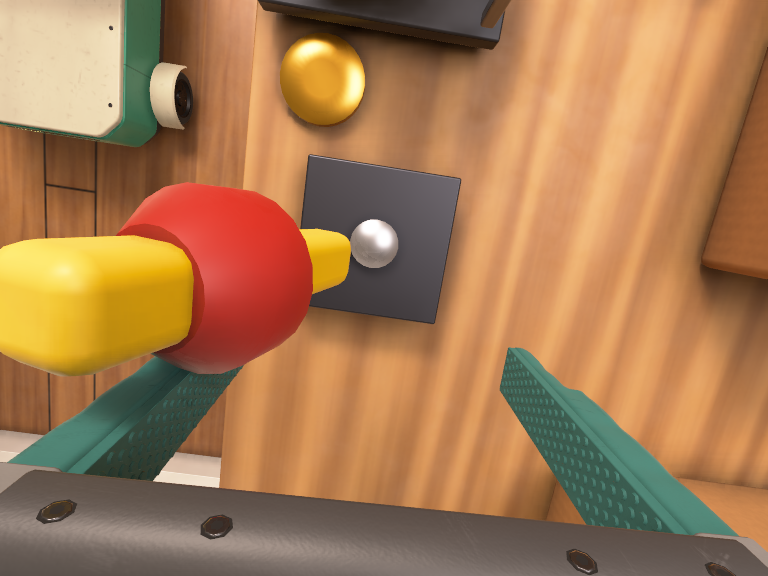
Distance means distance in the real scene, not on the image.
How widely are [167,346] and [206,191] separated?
0.147 ft

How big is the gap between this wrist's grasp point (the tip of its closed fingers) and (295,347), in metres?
0.195

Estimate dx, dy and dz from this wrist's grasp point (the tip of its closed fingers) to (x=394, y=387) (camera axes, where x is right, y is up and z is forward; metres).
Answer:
(0.013, -0.063, 0.186)

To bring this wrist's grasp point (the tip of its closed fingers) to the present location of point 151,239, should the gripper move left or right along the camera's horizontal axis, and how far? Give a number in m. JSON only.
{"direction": "left", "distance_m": 0.059}

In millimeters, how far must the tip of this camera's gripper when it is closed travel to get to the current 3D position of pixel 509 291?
207

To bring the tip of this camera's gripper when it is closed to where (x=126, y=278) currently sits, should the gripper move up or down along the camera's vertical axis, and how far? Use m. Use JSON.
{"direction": "up", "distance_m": 0.035}

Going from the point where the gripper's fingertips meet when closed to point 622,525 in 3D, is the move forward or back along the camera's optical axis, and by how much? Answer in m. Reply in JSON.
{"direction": "back", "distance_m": 0.099}

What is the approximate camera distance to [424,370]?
1.273 ft

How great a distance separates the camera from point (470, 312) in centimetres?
37.7

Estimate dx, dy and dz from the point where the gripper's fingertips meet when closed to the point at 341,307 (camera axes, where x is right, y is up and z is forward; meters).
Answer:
(-0.032, 0.017, 0.130)

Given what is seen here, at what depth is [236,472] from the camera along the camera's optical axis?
40.9 centimetres

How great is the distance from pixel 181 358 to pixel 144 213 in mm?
42

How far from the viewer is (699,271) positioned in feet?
1.217

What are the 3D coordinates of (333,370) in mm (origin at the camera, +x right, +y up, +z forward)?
(-48, -79, 387)

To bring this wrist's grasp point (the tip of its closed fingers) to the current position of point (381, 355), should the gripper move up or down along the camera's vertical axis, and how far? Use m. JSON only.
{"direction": "down", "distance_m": 0.031}

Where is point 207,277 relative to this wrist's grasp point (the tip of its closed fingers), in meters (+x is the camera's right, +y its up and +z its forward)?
(-0.043, 0.036, -0.099)

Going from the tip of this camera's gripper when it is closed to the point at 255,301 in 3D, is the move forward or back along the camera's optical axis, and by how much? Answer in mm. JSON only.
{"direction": "back", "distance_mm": 91}

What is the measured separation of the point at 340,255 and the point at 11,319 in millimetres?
131

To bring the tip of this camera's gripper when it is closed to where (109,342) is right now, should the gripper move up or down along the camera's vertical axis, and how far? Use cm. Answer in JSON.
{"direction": "up", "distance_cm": 2.2}

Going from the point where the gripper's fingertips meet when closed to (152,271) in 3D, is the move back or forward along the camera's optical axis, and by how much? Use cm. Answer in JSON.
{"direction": "back", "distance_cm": 11.2}
